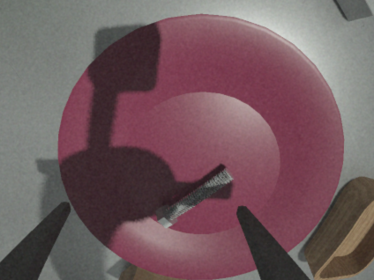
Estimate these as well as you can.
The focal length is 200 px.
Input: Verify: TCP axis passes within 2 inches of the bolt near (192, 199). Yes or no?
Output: Yes
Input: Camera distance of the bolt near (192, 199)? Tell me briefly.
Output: 5.2 inches, roughly.
